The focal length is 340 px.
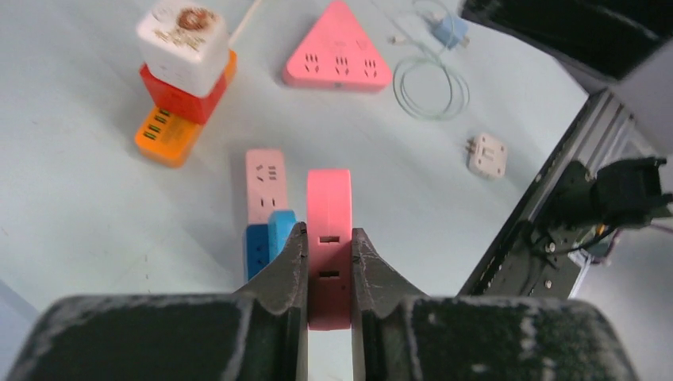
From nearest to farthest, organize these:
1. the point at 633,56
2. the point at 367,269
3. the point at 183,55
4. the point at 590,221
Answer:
1. the point at 367,269
2. the point at 633,56
3. the point at 183,55
4. the point at 590,221

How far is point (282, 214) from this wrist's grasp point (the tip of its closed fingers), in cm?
13.6

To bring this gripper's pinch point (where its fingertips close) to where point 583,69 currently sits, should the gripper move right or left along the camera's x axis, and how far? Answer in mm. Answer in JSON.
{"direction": "right", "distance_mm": 116}

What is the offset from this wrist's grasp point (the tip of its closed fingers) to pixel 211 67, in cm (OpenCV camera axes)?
(-11.0, -12.7, 14.8)

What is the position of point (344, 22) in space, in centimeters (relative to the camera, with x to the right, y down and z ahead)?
(0.7, -23.0, 46.6)

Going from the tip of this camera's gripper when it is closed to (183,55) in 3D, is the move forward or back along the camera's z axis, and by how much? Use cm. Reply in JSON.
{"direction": "forward", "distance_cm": 12.1}

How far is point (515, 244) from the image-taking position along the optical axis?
50.7cm

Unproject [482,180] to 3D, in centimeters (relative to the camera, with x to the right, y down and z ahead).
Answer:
(22.2, -1.6, 52.7)

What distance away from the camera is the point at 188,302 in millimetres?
34

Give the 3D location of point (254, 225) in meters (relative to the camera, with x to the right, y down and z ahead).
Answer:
(-0.079, 0.032, 0.318)

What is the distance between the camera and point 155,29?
0.882 ft

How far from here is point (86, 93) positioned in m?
0.383

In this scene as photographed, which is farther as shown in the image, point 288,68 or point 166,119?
point 288,68

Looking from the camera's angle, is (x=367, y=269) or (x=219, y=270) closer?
(x=367, y=269)

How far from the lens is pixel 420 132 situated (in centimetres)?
51.3

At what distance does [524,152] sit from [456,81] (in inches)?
6.53

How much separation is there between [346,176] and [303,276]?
4.7 centimetres

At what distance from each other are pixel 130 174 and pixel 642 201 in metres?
0.604

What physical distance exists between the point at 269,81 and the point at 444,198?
0.965 ft

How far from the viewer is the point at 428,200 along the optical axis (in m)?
0.486

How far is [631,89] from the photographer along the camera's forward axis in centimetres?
65.4

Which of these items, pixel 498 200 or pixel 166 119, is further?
pixel 498 200

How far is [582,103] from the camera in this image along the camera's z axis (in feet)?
2.134

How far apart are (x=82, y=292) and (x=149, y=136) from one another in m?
0.169

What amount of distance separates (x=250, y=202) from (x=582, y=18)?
323mm

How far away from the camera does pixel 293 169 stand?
43.6 cm

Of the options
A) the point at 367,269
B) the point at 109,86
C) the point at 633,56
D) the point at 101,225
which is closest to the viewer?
the point at 367,269
